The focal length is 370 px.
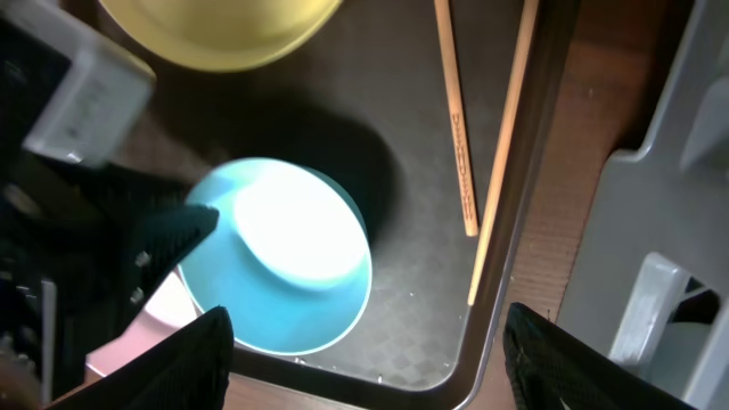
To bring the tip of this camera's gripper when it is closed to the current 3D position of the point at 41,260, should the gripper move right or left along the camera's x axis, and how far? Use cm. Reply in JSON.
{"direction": "left", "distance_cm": 10.6}

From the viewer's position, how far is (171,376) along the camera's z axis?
0.221 ft

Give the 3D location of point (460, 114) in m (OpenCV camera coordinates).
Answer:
(0.056, -0.050, 0.209)

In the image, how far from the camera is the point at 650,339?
15.3cm

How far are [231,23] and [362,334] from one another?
0.221 metres

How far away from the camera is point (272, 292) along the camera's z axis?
0.814ft

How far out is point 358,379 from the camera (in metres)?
0.274

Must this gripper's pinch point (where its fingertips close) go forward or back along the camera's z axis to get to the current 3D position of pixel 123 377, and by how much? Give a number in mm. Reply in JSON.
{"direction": "back", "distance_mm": 34}

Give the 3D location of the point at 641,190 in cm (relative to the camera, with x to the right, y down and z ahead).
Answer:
(12.9, -0.6, 16.9)

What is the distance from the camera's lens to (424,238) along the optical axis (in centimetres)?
23.5

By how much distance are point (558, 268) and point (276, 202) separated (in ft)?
0.601

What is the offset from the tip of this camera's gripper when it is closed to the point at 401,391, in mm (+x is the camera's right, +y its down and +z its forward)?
(30, 102, 174)

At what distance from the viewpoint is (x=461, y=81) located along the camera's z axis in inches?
8.13

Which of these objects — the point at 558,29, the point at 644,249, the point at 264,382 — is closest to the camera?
the point at 644,249

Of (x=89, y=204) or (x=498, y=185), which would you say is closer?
(x=89, y=204)

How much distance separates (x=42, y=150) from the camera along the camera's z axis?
0.121 metres

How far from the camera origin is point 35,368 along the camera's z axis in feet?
0.446

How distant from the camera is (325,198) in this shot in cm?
23.8

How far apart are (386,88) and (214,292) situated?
161 mm

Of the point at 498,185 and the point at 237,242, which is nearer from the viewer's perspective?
the point at 498,185

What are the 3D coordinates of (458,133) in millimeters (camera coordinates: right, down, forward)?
(56, -40, 211)

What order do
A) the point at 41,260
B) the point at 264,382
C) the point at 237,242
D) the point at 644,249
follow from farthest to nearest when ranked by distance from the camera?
the point at 264,382 > the point at 237,242 > the point at 644,249 > the point at 41,260

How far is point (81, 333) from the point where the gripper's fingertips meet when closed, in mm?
115

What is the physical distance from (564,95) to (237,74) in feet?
0.633

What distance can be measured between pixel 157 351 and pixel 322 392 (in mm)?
235

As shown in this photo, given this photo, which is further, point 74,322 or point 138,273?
point 138,273

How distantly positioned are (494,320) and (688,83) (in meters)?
0.156
